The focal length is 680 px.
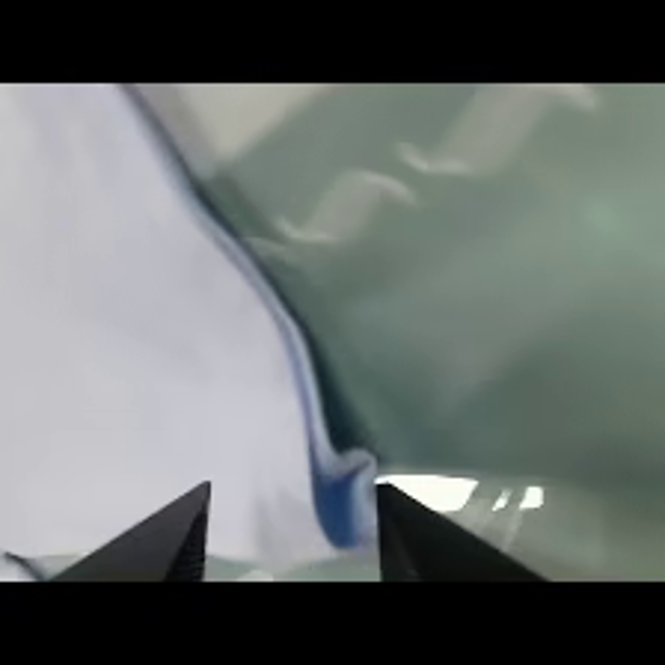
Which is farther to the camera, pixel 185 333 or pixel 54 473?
pixel 54 473

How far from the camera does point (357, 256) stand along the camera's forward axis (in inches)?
5.34

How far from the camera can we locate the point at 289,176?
0.443ft

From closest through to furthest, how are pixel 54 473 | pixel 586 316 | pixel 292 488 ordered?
pixel 586 316 → pixel 292 488 → pixel 54 473

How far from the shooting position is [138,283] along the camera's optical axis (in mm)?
185

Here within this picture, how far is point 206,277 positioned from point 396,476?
6.8cm

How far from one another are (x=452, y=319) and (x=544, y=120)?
0.040 metres

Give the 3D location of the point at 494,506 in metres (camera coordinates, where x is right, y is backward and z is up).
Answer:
(0.046, -0.152, -0.030)

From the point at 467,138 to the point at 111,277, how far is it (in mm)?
114

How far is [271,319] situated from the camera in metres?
0.162

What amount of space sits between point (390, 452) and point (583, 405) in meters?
0.052

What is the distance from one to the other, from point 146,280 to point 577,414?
0.112 meters

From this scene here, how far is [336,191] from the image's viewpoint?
130mm

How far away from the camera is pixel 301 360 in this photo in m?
0.164

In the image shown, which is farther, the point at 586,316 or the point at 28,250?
the point at 28,250

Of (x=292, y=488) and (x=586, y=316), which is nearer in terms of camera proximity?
(x=586, y=316)

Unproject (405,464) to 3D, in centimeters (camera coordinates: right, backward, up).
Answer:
(2.8, -16.3, -2.3)

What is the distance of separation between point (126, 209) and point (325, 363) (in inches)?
2.51

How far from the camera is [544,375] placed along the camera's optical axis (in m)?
0.125

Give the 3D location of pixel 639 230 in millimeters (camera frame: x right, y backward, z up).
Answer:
(52, -101, 21)

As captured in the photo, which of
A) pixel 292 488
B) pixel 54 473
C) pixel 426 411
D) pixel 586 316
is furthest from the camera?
pixel 54 473

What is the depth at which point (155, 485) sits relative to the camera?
9.84 inches

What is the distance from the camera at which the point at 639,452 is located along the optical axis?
121 mm
